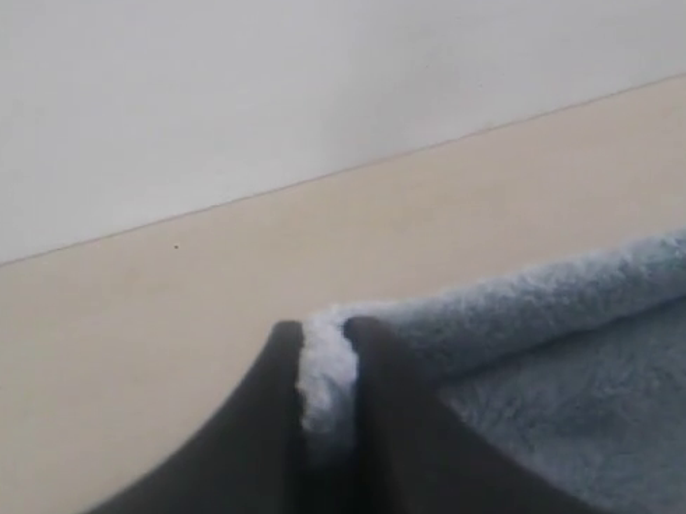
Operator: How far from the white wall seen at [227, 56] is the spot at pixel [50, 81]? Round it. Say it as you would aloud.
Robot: Six inches
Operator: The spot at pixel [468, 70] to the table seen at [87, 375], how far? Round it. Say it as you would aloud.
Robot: Nineteen inches
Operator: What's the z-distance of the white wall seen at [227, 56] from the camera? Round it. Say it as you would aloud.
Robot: Twenty-five inches
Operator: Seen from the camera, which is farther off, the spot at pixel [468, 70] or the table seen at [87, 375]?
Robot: The spot at pixel [468, 70]
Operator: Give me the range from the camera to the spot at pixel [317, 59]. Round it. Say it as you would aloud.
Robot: Twenty-six inches
